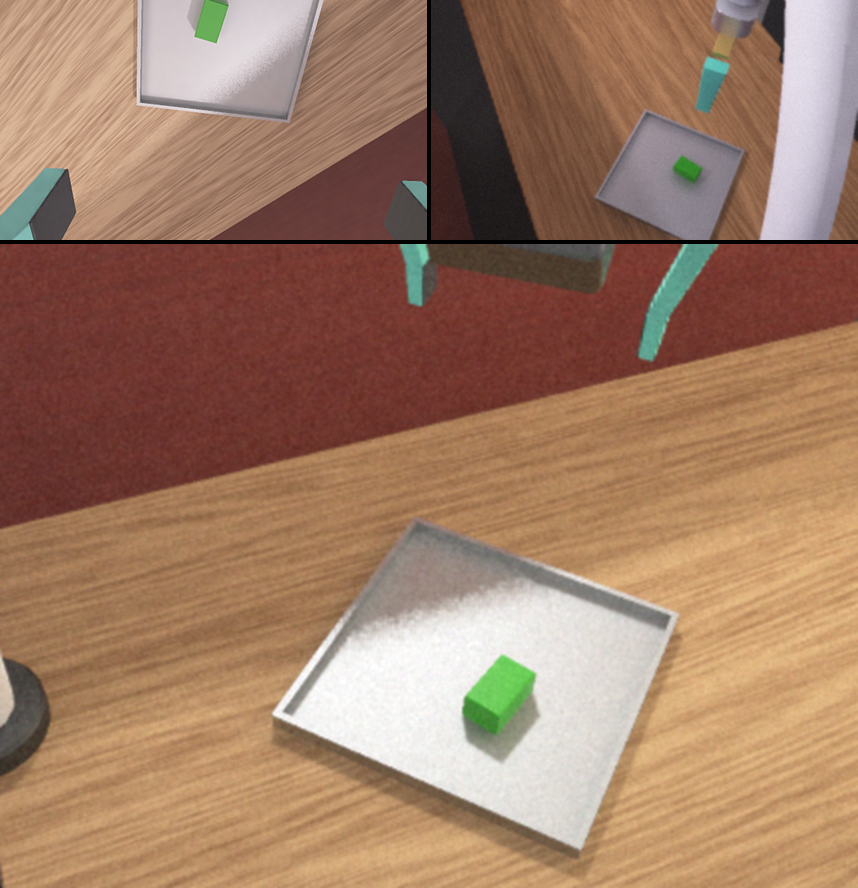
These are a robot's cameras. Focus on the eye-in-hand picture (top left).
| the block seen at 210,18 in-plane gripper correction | 0.6 cm left, 1.0 cm up. |
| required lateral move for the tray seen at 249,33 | Right. |
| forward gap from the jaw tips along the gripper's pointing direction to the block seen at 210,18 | 28.4 cm. |
